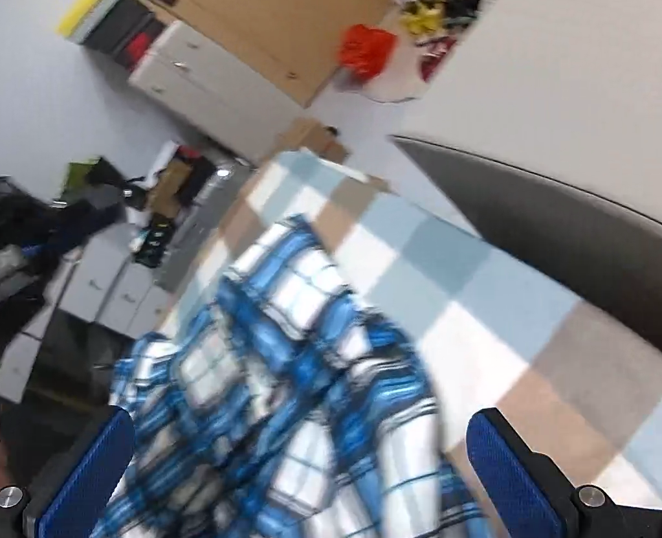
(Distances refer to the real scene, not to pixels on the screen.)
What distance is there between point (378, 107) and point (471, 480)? 130 cm
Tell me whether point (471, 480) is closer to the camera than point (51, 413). yes
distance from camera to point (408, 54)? 132 cm
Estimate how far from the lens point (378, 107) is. 128 cm
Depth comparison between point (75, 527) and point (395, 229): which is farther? point (395, 229)
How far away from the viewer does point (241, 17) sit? 147 cm
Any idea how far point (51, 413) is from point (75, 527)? 201 cm
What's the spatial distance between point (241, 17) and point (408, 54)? 75 cm
